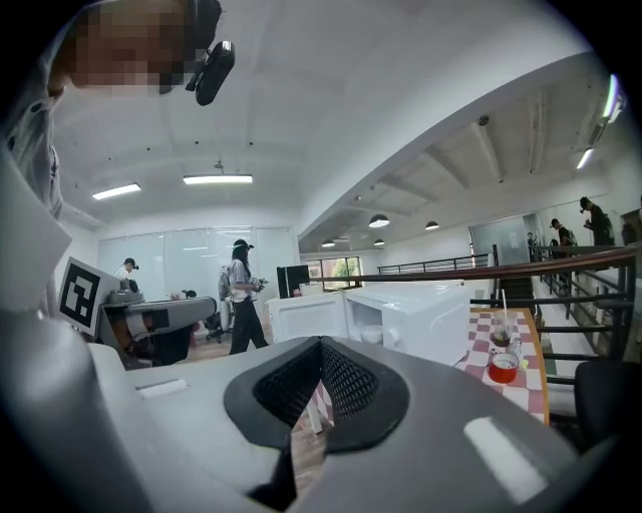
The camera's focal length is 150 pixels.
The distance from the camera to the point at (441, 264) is 445 centimetres.
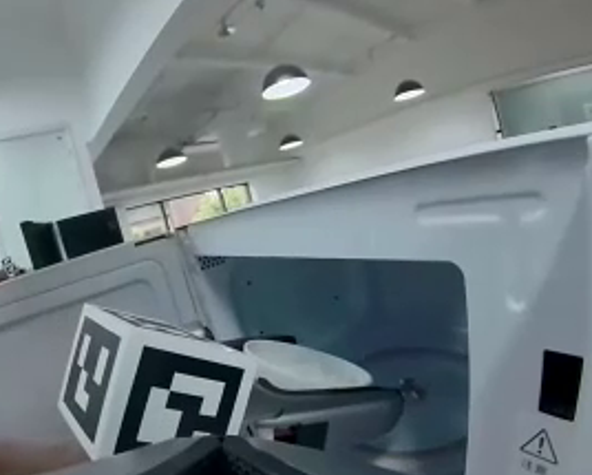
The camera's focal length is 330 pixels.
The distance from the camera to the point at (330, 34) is 466 centimetres.
